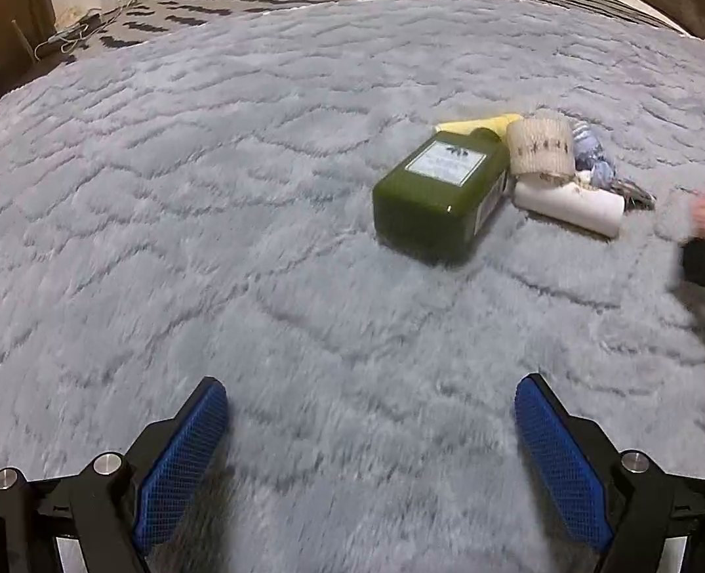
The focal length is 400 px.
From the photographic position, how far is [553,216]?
0.168 m

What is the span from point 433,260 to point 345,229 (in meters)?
0.040

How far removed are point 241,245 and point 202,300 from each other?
0.030m

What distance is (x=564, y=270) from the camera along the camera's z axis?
14.9 centimetres

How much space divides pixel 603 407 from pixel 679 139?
239mm

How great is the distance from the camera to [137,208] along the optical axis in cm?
18.9

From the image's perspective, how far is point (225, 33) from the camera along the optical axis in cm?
40.3

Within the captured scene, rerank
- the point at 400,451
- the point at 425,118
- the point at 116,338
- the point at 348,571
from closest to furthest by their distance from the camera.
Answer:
the point at 348,571 → the point at 400,451 → the point at 116,338 → the point at 425,118

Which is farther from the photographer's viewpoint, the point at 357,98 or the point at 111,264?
the point at 357,98

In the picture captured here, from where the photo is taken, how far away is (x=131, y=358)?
13.3cm

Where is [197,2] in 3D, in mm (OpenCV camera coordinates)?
(-392, -684, 757)

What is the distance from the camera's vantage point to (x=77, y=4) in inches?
45.19

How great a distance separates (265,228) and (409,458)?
0.113 m

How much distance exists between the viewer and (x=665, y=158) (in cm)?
19.6

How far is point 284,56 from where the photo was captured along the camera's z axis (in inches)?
12.89

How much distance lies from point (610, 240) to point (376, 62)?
0.240 meters

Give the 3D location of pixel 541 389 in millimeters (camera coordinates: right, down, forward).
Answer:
(51, 29, 100)

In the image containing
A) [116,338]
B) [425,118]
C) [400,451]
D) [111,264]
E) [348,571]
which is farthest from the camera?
[425,118]

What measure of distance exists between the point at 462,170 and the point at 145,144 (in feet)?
0.671

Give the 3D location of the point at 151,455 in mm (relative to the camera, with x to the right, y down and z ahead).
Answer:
(-45, 38, 77)

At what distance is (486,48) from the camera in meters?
0.316

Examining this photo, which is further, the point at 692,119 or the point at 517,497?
the point at 692,119

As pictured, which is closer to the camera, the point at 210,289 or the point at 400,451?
the point at 400,451
